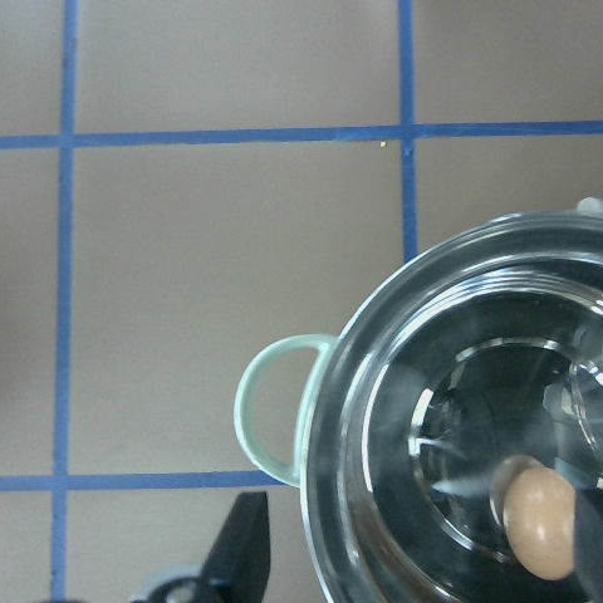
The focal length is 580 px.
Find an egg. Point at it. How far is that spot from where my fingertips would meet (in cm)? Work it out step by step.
Where the fingertips would meet: pixel (418, 512), depth ≈ 16.0 cm
Egg: pixel (539, 496), depth ≈ 30.7 cm
Ahead = object depth - fingertip depth = 30.7 - 16.0 = 14.7 cm
Right of the fingertips ≈ 7.4 cm
Down from the fingertips ≈ 4.5 cm
Total distance = √(ahead² + right² + down²) = √(14.7² + 7.4² + 4.5²) = 17.1 cm
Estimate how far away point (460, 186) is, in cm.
40.0
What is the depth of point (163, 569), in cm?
37.9
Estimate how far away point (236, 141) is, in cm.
40.5
